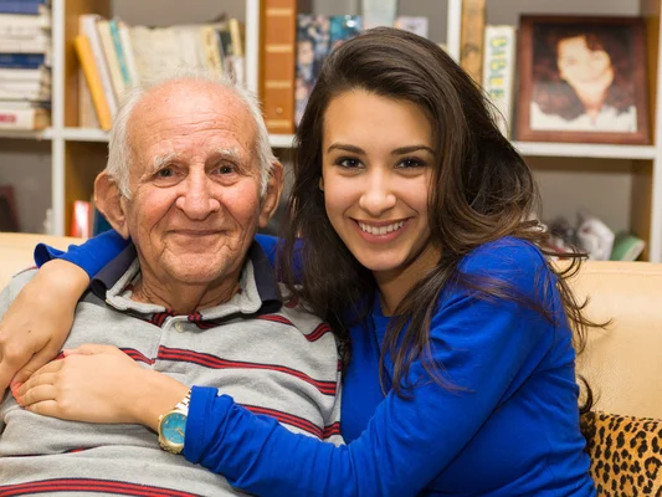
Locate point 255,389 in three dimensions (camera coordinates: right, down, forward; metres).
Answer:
(-0.13, 0.23, 1.42)

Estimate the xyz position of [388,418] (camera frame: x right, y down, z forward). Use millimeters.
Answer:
(83, 246, 1239)

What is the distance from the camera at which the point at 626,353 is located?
1573 mm

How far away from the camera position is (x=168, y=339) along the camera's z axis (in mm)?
1431

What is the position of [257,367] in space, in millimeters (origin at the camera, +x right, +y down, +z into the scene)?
(-124, 200, 1435)

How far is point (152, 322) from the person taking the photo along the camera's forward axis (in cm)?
148

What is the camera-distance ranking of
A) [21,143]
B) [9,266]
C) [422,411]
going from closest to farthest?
[422,411] < [9,266] < [21,143]

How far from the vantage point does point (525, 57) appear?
2.36 metres

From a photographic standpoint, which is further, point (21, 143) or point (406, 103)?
point (21, 143)

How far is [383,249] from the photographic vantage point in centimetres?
136

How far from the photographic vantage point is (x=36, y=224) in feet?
9.58

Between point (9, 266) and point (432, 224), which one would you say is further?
point (9, 266)

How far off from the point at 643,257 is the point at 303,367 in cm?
128

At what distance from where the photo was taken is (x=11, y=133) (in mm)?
2479

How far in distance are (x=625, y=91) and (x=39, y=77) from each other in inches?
64.3

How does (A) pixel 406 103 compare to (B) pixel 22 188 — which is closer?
(A) pixel 406 103

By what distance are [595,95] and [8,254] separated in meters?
1.56

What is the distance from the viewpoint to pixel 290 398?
1416 millimetres

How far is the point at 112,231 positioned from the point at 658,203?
56.0 inches

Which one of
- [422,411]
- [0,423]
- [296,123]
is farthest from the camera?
[296,123]

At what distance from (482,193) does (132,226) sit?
2.01ft

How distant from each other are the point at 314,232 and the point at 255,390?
0.32 m

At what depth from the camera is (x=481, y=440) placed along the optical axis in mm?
1289
